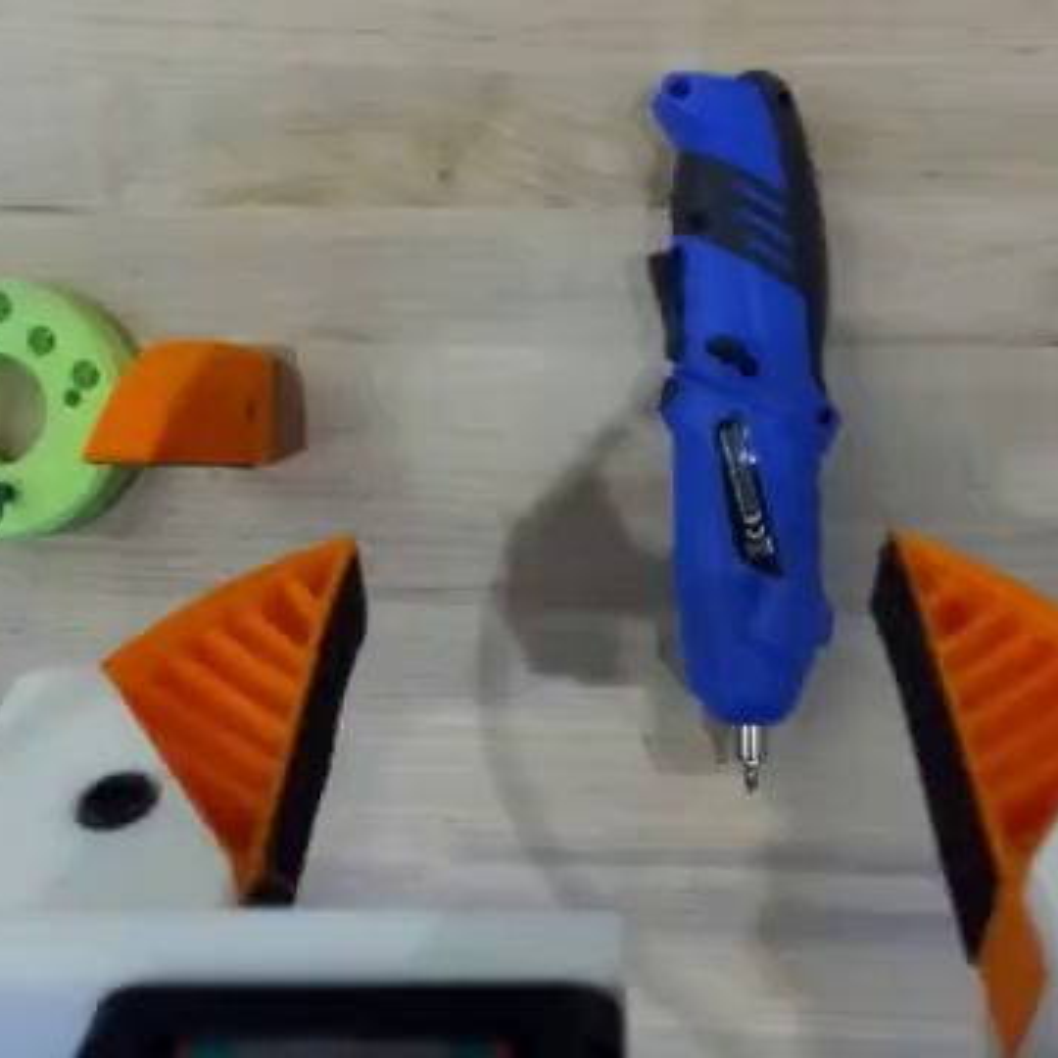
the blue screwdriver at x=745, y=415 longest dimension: 20.1 centimetres
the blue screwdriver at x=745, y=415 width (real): 5.3 centimetres
